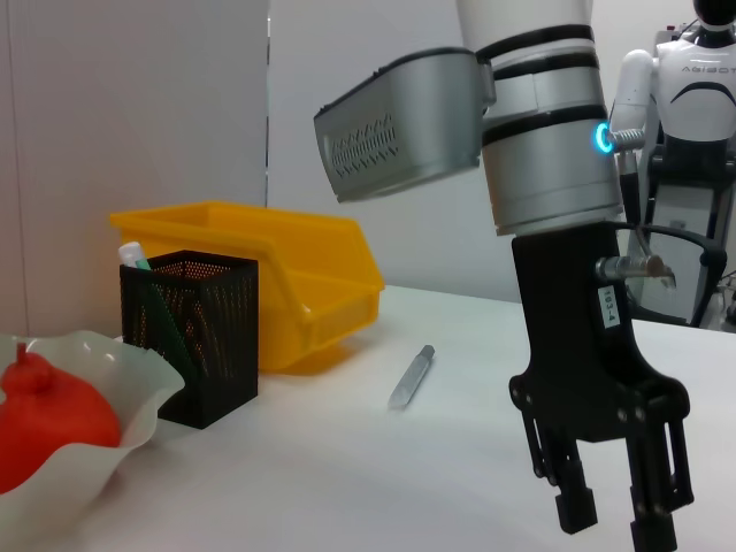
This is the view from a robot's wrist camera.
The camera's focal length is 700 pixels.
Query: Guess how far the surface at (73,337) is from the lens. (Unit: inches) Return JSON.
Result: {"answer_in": 19.7}
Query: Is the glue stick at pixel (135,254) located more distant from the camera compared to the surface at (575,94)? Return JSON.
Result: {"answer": true}
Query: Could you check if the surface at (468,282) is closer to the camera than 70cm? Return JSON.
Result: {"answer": false}
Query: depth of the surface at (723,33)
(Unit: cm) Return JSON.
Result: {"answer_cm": 200.0}
